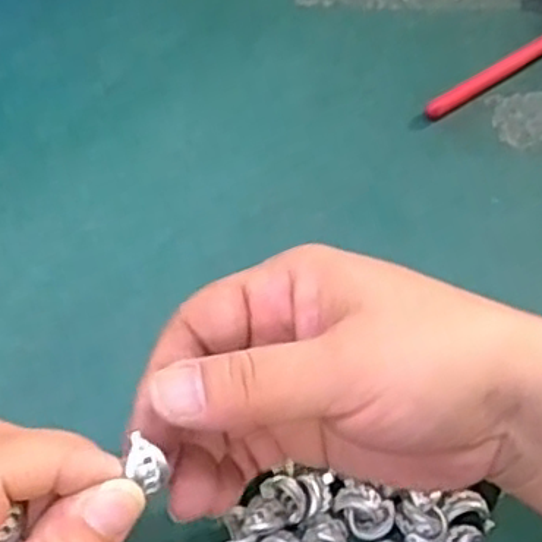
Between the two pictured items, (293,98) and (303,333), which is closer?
(303,333)

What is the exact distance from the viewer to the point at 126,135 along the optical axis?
1.283ft

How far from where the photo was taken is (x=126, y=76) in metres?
0.408

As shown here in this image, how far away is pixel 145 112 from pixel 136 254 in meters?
0.078

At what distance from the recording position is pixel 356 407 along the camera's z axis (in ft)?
0.720

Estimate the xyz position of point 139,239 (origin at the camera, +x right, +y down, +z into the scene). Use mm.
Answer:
(-56, -13, 362)

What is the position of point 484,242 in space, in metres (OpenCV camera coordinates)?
(0.093, -0.012, 0.369)

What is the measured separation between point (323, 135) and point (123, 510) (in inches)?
8.72

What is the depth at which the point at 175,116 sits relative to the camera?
1.302ft

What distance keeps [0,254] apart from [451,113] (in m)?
0.214

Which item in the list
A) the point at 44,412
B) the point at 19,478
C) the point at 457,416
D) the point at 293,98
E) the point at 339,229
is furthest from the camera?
the point at 293,98

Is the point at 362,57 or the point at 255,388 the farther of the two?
the point at 362,57

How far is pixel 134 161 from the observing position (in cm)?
38.3

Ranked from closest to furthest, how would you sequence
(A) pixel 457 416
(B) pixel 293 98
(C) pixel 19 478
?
(C) pixel 19 478 → (A) pixel 457 416 → (B) pixel 293 98

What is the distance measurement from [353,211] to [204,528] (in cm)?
15.0

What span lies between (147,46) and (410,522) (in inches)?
10.18

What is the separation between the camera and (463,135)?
39.6 cm

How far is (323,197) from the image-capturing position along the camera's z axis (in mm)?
374

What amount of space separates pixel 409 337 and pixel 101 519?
92 mm

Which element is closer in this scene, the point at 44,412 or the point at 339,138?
the point at 44,412

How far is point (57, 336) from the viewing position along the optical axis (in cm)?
33.7

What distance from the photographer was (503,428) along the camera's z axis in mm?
237

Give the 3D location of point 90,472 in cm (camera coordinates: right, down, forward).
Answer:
(-4.6, 5.1, 21.4)
